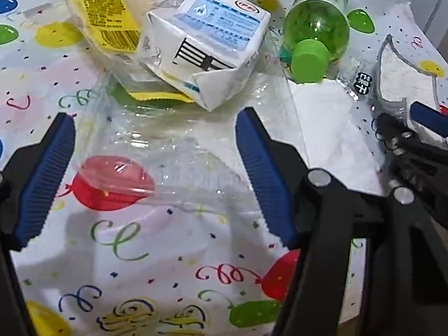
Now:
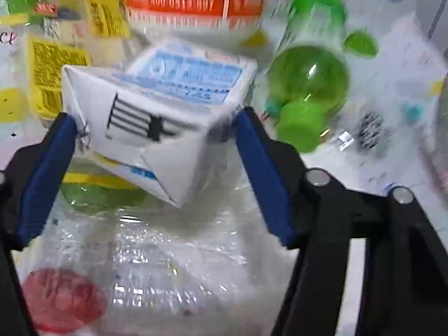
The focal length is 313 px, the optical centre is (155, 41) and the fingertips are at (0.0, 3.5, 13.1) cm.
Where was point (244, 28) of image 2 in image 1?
out of view
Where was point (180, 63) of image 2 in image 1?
[217, 8]
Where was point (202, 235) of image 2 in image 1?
[232, 133]
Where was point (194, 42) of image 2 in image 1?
out of view
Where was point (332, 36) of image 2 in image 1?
[337, 2]
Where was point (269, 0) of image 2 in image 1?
out of view
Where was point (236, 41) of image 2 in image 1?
out of view
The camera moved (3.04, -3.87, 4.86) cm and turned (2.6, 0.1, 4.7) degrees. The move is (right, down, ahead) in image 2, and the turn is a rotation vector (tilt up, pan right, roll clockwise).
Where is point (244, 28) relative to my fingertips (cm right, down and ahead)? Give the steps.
Match in image 1: out of view, so can't triangulate
Depth ≈ 22.9 cm
Right of the camera ≈ 6.7 cm
Down from the camera ≈ -1.0 cm
Offset = (right, down, depth) - fingertips = (6.7, -1.0, 22.9) - (0.0, 3.5, 13.1) = (6.7, -4.5, 9.8) cm
Between the fingers? no
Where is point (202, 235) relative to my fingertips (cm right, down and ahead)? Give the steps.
Match in image 1: (232, 133)
Lens distortion: too large to triangulate
Depth ≈ 14.5 cm
Right of the camera ≈ 2.5 cm
Down from the camera ≈ 10.6 cm
Offset = (right, down, depth) - fingertips = (2.5, 10.6, 14.5) - (0.0, 3.5, 13.1) = (2.5, 7.1, 1.4) cm
Between the fingers? no
